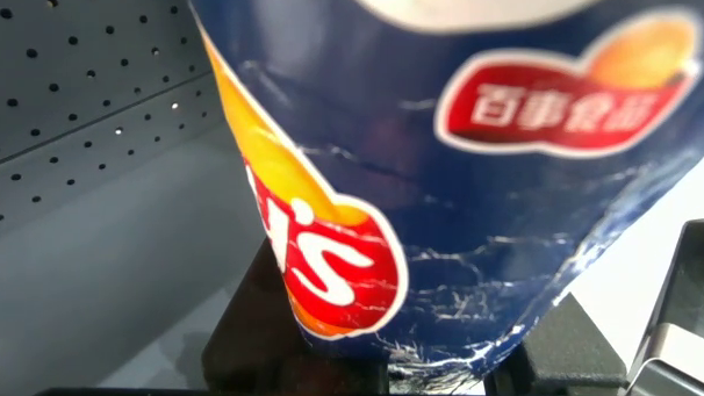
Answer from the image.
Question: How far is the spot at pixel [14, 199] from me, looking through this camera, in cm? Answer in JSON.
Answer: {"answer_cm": 27.4}

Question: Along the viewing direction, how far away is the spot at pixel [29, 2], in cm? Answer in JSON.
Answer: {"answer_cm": 22.8}

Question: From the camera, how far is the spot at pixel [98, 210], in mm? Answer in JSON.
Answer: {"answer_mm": 300}

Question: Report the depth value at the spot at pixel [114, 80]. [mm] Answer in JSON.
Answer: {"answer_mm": 288}

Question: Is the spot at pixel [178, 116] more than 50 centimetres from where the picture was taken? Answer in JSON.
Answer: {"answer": false}

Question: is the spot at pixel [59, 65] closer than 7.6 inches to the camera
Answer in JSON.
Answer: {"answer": false}

